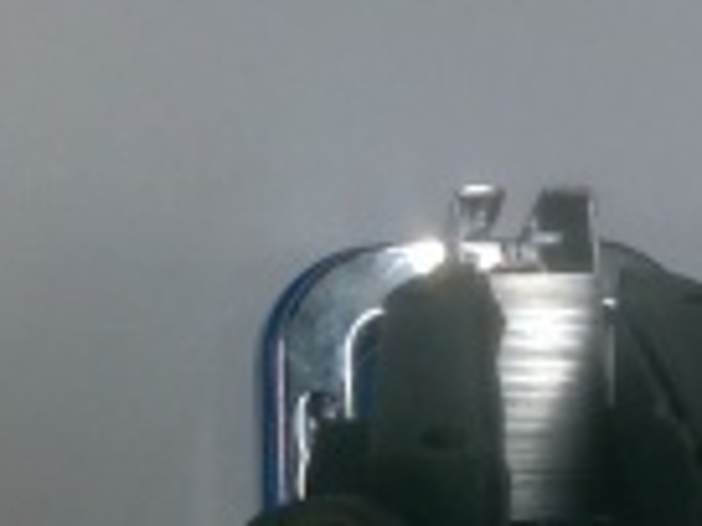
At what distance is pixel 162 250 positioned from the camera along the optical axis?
6.14 inches

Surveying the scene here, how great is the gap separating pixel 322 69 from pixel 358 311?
5.2 cm

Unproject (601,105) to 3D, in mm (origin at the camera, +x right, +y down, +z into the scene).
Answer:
(37, -23, 164)

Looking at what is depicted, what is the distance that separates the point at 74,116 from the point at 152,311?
32 millimetres

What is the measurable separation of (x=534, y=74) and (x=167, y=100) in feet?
0.17

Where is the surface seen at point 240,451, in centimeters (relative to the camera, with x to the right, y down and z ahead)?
(-1.4, 2.4, 14.6)

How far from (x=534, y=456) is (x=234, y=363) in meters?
0.07

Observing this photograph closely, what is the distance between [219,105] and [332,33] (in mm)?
20

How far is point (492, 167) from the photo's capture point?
16.0 cm

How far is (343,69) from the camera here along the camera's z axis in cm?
16.6

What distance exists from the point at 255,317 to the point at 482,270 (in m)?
0.06

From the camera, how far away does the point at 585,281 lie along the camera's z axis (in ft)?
0.31

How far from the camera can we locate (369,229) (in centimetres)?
15.7

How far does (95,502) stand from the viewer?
0.14 m

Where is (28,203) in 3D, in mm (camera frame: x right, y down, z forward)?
(-44, -8, 159)

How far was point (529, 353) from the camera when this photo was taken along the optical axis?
0.305 feet

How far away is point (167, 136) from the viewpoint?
0.16m

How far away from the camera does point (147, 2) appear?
17.0cm
